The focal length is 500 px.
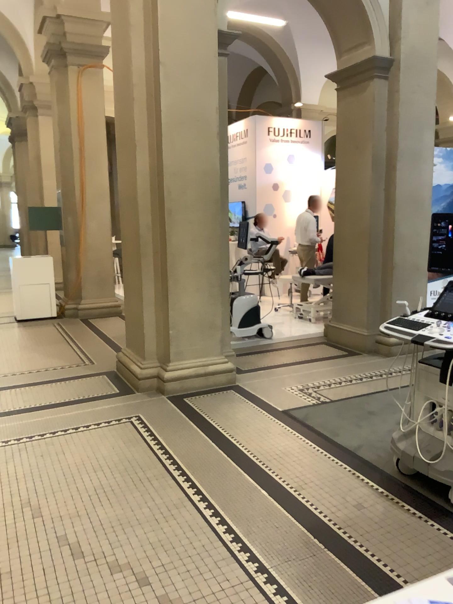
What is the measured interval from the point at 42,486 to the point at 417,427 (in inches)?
87.9

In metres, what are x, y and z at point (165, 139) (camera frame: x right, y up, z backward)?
(-0.53, 1.36, -4.27)

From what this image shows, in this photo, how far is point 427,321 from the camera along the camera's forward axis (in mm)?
2762

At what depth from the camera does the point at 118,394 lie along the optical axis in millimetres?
4488

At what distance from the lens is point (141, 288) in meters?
4.74

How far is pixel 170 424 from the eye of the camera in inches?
150

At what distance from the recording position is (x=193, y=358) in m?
4.70

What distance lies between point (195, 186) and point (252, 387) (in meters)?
1.87

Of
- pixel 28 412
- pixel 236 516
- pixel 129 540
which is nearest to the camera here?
pixel 129 540

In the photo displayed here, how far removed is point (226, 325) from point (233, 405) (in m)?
0.90

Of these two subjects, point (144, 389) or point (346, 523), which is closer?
point (346, 523)

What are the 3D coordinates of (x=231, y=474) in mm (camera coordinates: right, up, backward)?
(23, -1060, -3074)

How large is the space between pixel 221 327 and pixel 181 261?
75cm

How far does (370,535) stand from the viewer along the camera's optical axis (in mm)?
2447

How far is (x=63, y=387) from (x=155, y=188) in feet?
6.54

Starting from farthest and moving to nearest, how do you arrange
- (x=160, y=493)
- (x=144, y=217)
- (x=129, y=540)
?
(x=144, y=217)
(x=160, y=493)
(x=129, y=540)

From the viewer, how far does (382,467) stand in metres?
3.13

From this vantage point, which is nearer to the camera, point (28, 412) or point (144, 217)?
point (28, 412)

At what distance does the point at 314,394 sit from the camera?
174 inches

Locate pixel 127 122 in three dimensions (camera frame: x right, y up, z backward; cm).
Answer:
(-90, 160, -455)

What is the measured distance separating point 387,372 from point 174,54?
349cm

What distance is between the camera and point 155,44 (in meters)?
4.16

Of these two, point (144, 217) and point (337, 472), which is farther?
point (144, 217)
